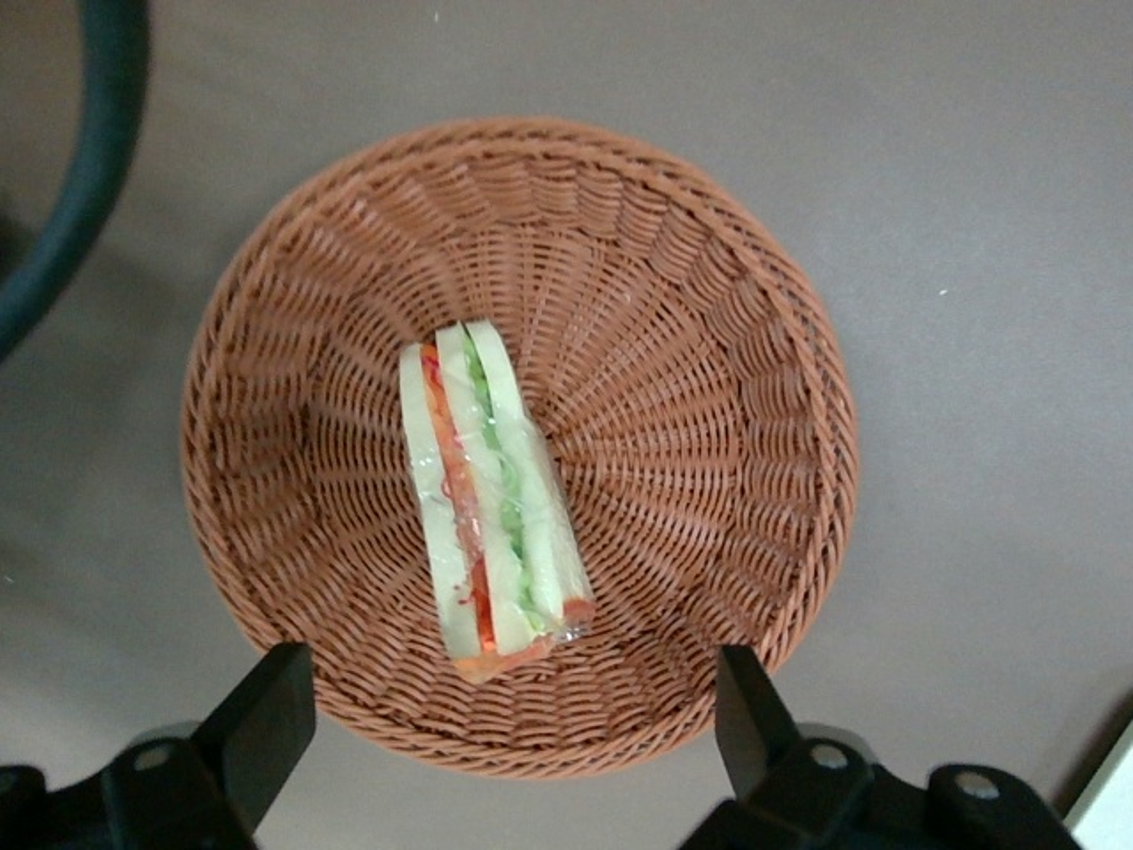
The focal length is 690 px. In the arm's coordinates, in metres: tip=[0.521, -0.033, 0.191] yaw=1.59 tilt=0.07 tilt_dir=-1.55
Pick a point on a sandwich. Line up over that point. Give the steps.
Sandwich: pixel (487, 505)
Spot straight below the gripper: (554, 537)
Error right in the image ~ -0.025 m
Error up in the image ~ 0.011 m
Image right, in the arm's axes = (cos(yaw), sin(yaw)) = (cos(1.59), sin(1.59)) = (-0.019, 1.000)
Image up, in the arm's axes = (-sin(yaw), cos(yaw)) = (-1.000, -0.019)
Move = error right * image right + error up * image up = -0.025 * (-0.019, 1.000) + 0.011 * (-1.000, -0.019) = (-0.011, -0.025) m
Target = tip + move = (0.521, -0.033) + (-0.011, -0.025) = (0.510, -0.058) m
Length of the move = sqrt((-0.011)**2 + (-0.025)**2) = 0.027 m
Lined up to begin with (within 0.02 m)? 0.027 >= 0.02, so no
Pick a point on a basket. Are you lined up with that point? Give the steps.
Basket: pixel (804, 390)
Spot straight below the gripper: (554, 537)
Error right in the image ~ 0.100 m
Error up in the image ~ 0.048 m
Image right, in the arm's axes = (cos(yaw), sin(yaw)) = (cos(1.59), sin(1.59)) = (-0.019, 1.000)
Image up, in the arm's axes = (-sin(yaw), cos(yaw)) = (-1.000, -0.019)
Move = error right * image right + error up * image up = 0.100 * (-0.019, 1.000) + 0.048 * (-1.000, -0.019) = (-0.050, 0.099) m
Target = tip + move = (0.521, -0.033) + (-0.050, 0.099) = (0.471, 0.066) m
Length of the move = sqrt((-0.050)**2 + 0.099**2) = 0.111 m
Lined up (within 0.02 m)? 0.111 >= 0.02, so no
